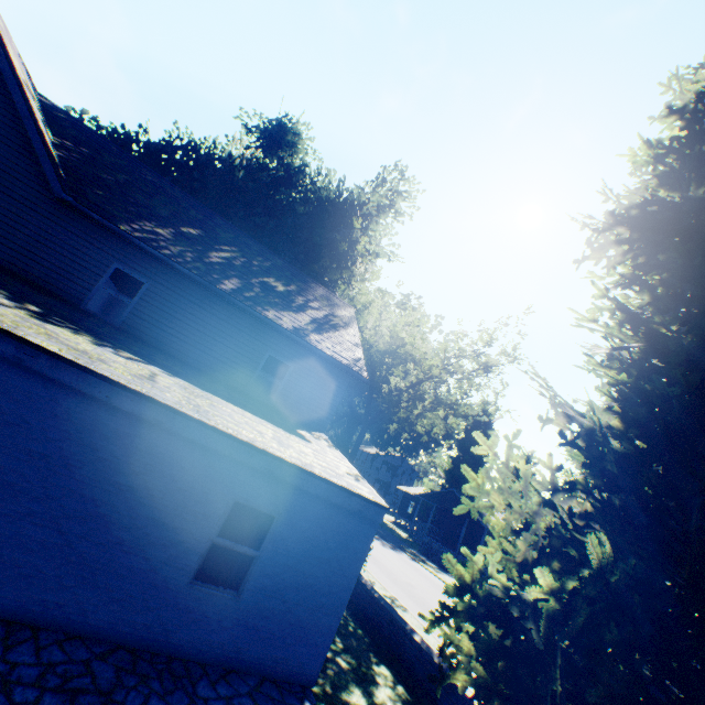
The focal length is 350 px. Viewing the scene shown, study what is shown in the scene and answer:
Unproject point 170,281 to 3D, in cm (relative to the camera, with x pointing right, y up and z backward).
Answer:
(-552, 215, -1068)

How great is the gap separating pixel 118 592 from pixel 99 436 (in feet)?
7.92

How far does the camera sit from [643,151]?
7.08 meters

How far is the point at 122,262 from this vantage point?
33.4 feet

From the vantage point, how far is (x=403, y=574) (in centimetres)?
1966

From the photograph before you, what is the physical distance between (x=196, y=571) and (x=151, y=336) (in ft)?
22.5

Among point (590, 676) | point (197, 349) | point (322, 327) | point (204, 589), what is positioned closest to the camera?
point (590, 676)

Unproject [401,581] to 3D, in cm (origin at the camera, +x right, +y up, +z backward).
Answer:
(249, -1163, -1794)

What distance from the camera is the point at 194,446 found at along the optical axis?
6.09 m

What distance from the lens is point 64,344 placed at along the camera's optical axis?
19.1ft

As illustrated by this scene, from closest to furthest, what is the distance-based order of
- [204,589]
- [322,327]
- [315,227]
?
[204,589]
[322,327]
[315,227]

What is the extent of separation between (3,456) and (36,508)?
0.88 metres

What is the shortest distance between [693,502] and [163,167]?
3054 centimetres

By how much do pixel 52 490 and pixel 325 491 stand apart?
435cm

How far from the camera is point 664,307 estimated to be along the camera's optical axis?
5.47 m

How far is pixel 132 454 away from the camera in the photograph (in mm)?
5695

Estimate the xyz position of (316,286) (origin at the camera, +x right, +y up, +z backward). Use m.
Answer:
(-1.80, 3.30, -17.75)

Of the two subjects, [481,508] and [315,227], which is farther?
[315,227]

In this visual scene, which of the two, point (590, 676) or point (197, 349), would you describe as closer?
point (590, 676)

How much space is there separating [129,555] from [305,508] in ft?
9.55

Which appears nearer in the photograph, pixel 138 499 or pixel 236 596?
pixel 138 499

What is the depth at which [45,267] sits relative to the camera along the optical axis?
9.41 meters

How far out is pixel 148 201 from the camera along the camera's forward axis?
12625 millimetres
